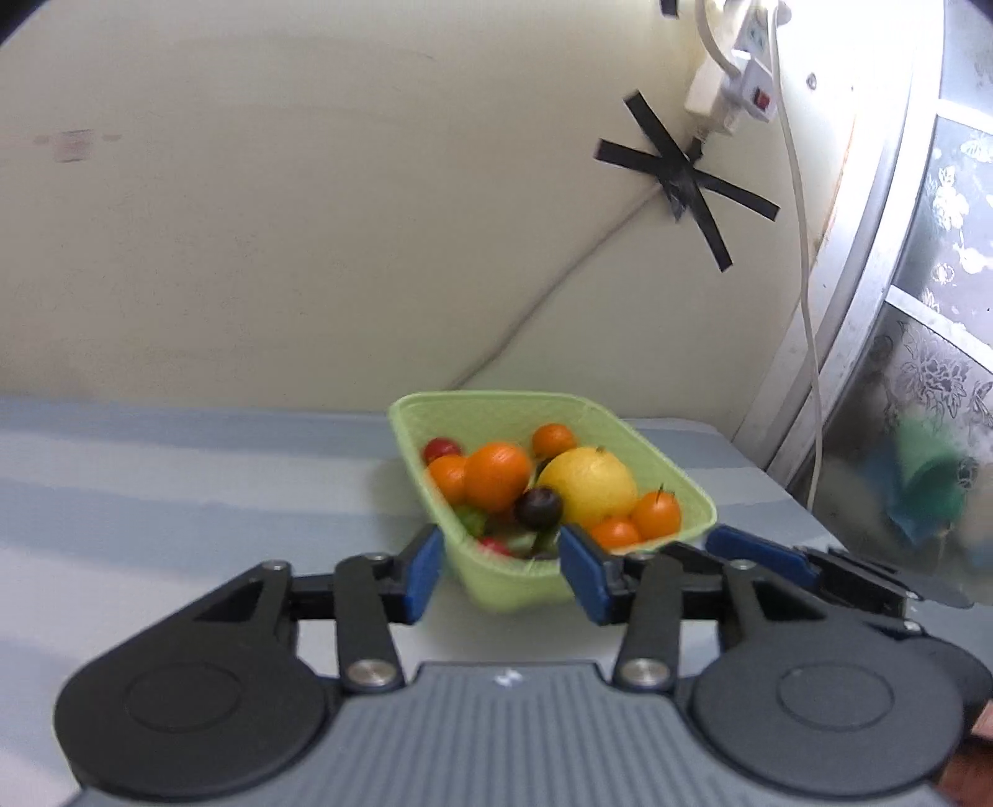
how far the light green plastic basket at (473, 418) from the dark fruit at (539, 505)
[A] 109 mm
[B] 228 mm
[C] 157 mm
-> [A] 109 mm
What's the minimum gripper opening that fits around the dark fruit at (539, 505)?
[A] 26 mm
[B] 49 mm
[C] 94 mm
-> [A] 26 mm
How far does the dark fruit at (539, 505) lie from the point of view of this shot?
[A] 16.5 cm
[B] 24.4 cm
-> [B] 24.4 cm
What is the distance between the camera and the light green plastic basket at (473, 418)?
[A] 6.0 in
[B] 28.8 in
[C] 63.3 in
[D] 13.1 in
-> [D] 13.1 in
